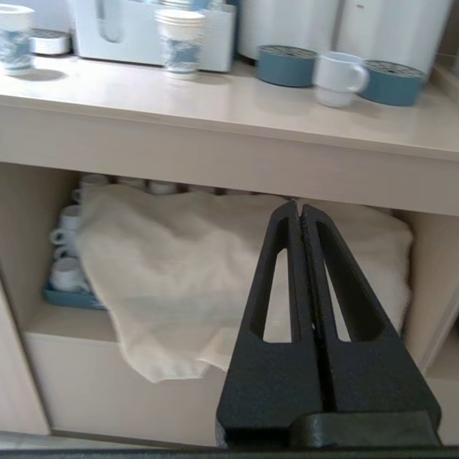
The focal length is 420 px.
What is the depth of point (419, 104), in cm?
76.1
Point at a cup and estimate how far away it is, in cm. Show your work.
Location: (341, 74)
Edges: (313, 75), (366, 85)
Size in pixels = √((366 - 313)² + (85 - 75)²) = 54 px
Physical size ≈ 8.7 cm
Depth = focal length × physical size / size in pixels = 420 × 8.7 / 54 = 67.7 cm
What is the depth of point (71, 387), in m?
0.935
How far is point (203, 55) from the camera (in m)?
0.758
